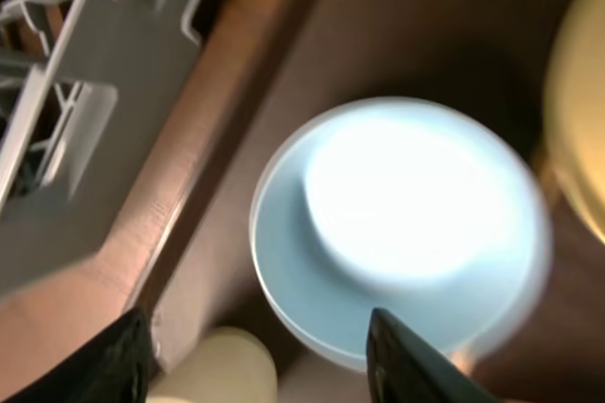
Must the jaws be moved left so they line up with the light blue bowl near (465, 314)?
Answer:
no
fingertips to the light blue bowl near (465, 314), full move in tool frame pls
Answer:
0.097m right, then 0.057m down, then 0.076m forward
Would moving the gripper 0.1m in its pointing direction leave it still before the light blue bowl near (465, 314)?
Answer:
no
